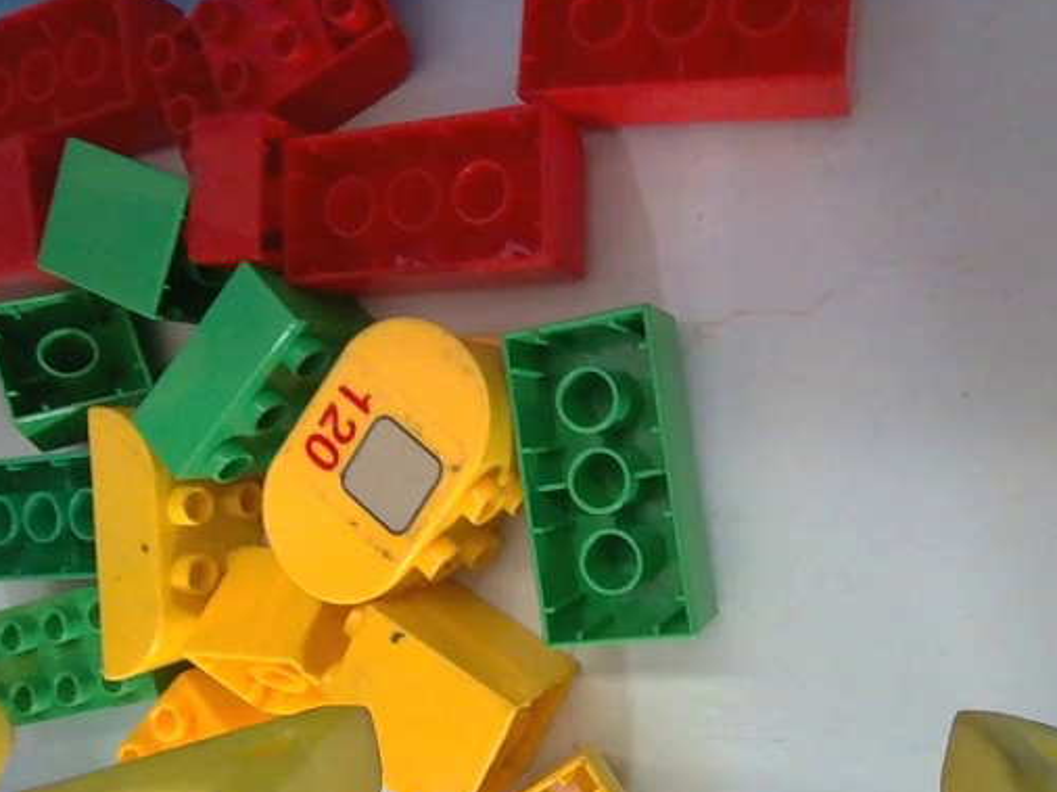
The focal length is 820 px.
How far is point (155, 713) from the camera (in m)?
0.20
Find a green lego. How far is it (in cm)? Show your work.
Location: (611, 485)
Opposite edges: (588, 317), (634, 640)
Size in the image = √((634 − 588)² + (640 − 317)²) = 326 px
Physical size ≈ 6.3 cm
Depth = focal length × physical size / size in the image = 820 × 6.3 / 326 = 15.8 cm
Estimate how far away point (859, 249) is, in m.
0.16
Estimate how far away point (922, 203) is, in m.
0.16
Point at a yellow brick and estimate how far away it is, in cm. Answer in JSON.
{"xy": [462, 690], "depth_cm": 16.0}
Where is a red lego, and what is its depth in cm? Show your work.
Location: (648, 38)
Opposite edges: (523, 39), (851, 39)
Size in the image = 851 − 523 = 328 px
Physical size ≈ 6.3 cm
Depth = focal length × physical size / size in the image = 820 × 6.3 / 328 = 15.8 cm
